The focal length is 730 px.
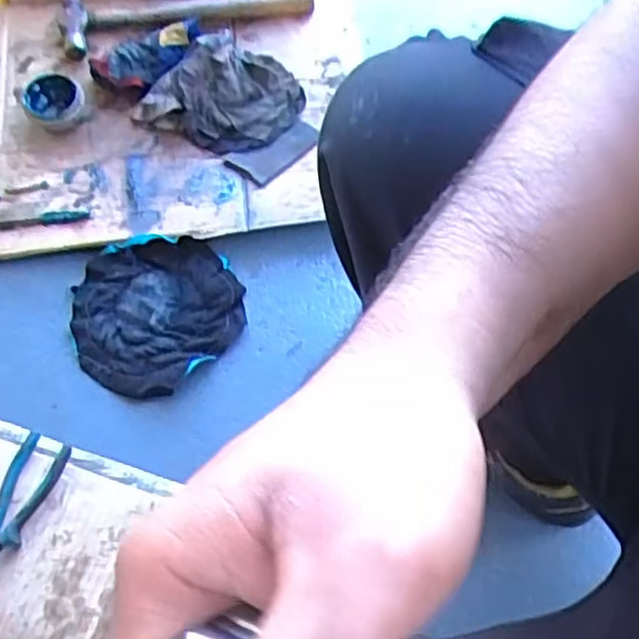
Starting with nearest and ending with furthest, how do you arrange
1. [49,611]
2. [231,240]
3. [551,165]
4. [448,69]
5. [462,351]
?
1. [462,351]
2. [551,165]
3. [448,69]
4. [49,611]
5. [231,240]

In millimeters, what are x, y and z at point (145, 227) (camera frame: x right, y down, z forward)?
(-206, -109, 864)

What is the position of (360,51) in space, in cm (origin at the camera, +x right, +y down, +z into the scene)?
(5.8, -38.3, 104.0)

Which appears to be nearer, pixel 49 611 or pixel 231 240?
pixel 49 611

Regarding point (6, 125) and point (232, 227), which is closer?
point (232, 227)

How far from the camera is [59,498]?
0.742 m

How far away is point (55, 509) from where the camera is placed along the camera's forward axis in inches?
29.15

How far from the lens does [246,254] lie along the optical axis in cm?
85.3

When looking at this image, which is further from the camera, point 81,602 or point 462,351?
point 81,602

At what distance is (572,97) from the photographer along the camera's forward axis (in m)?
0.260

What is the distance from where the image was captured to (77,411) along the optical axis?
788 millimetres

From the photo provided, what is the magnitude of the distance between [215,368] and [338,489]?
657mm

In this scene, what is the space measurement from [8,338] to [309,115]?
46.4cm

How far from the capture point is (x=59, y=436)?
77.9cm

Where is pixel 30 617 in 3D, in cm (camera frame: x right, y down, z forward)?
(-27.4, 28.2, 69.3)

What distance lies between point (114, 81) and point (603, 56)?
0.824 m

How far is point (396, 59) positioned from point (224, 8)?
0.749m

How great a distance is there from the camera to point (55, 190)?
0.915 m

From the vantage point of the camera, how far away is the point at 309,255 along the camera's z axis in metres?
0.859

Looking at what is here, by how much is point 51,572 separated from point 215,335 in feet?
0.957

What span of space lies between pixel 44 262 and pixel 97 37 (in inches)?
14.41

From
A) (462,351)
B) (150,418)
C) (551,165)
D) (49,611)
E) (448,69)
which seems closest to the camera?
(462,351)

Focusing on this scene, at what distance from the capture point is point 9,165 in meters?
0.944
